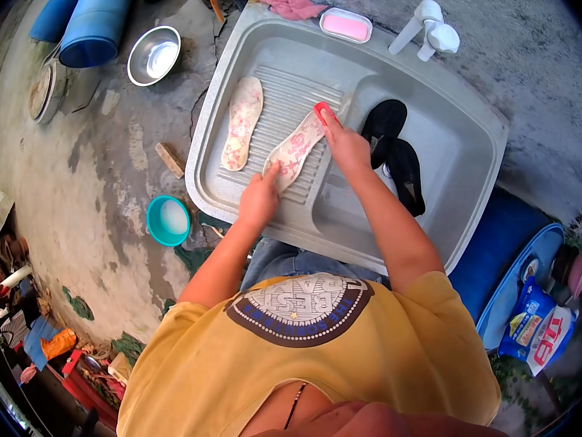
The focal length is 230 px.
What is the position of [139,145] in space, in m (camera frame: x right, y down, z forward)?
(-1.048, -0.506, 1.265)

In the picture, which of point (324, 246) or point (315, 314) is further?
point (324, 246)

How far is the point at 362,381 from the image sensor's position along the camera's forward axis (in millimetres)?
167

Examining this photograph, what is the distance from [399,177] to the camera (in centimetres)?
65.7

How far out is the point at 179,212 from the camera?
137.6cm

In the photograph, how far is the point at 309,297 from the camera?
27.6 cm

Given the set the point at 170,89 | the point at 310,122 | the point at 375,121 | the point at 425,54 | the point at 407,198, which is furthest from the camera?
the point at 170,89

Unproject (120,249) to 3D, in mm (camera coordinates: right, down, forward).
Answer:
(-1380, 262, 1451)

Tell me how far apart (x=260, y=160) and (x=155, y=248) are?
1356 mm

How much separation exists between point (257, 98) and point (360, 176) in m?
0.297

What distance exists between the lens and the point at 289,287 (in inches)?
11.36

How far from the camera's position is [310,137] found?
50.4 cm

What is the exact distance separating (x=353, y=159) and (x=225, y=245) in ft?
0.987

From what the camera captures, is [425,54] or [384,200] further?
[384,200]

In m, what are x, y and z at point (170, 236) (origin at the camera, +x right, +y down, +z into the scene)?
(-0.801, 0.122, 1.368)

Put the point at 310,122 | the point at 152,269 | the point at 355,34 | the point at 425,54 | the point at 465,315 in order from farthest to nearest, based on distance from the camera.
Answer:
the point at 152,269
the point at 310,122
the point at 355,34
the point at 425,54
the point at 465,315

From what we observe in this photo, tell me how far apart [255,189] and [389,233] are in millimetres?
274

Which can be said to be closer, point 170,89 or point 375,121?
point 375,121

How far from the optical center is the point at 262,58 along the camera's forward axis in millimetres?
454

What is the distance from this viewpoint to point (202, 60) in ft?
3.904

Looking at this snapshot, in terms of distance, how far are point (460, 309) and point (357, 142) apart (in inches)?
14.37

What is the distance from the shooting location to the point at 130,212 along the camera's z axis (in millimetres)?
1378

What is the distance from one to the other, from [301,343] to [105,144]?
6.041 feet
